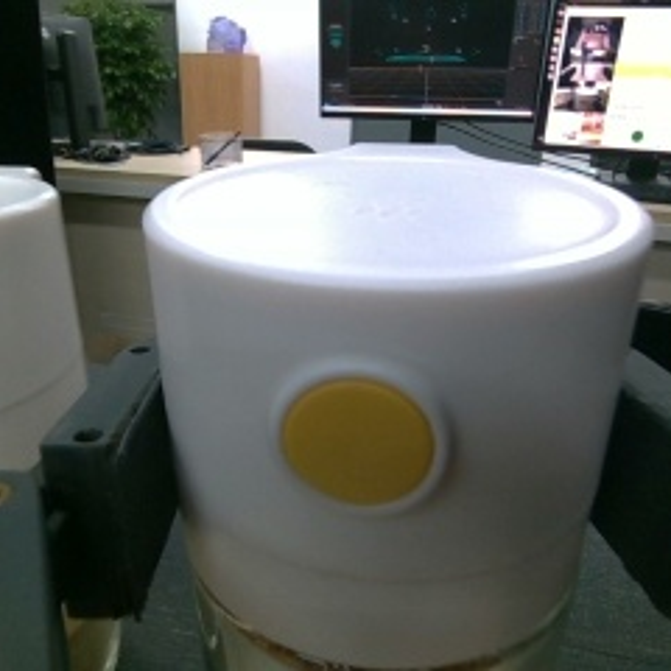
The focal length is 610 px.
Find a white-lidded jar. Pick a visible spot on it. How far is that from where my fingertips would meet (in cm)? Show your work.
Where the fingertips would meet: pixel (367, 369), depth ~ 11.2 cm
White-lidded jar: pixel (398, 283), depth ~ 5.3 cm
Ahead = object depth - fingertip depth = 5.3 - 11.2 = -5.9 cm
Right of the fingertips ~ -0.2 cm
Down from the fingertips ~ -1.1 cm
Distance = sqrt(ahead**2 + right**2 + down**2) = sqrt((-5.9)**2 + (-0.2)**2 + (-1.1)**2) = 6.0 cm
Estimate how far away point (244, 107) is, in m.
4.184
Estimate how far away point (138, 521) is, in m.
0.073
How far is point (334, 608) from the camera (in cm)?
6.8
